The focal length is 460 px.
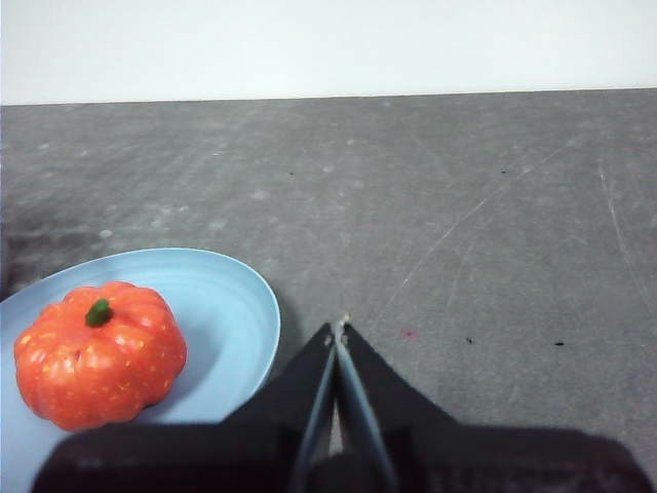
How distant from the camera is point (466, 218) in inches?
16.03

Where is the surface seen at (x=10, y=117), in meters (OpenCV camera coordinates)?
(-0.535, -0.210, 0.761)

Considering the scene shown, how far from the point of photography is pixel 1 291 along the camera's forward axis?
1.145ft

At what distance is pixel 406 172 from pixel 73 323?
35.1 centimetres

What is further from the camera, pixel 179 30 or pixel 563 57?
pixel 179 30

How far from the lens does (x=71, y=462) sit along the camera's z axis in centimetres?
5.1

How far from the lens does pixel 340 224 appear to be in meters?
0.41

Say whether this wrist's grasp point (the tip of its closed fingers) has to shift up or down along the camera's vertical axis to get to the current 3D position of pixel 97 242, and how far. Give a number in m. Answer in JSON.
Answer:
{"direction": "up", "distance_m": 0.028}

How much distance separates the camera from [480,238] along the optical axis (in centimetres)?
37.9

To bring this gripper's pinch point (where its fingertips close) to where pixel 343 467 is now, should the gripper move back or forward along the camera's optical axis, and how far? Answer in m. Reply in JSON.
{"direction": "back", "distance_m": 0.043}

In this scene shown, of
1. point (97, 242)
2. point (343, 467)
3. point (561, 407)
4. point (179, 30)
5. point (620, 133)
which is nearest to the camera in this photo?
point (343, 467)

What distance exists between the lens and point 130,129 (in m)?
0.66

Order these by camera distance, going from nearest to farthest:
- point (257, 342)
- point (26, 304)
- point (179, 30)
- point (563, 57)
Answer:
point (257, 342) < point (26, 304) < point (563, 57) < point (179, 30)

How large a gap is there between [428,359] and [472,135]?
0.37 metres

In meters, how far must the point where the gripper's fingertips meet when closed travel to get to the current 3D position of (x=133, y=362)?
0.14

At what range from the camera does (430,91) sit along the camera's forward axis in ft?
2.38

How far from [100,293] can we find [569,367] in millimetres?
268

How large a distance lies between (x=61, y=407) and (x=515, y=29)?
2.298 feet

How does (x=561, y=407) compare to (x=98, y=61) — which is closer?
(x=561, y=407)

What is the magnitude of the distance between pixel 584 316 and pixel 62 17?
844mm

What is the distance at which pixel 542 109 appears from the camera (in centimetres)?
62.7

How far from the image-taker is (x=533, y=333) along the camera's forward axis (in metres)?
0.29

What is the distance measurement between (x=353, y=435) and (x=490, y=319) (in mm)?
226

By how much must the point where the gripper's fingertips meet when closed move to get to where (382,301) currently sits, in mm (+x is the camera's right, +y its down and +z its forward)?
(32, 14, 190)

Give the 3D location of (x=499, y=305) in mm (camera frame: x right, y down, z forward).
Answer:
(110, 41, 312)

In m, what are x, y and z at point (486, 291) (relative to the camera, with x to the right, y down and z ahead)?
(0.105, 0.032, 0.325)

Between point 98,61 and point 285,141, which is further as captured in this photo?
point 98,61
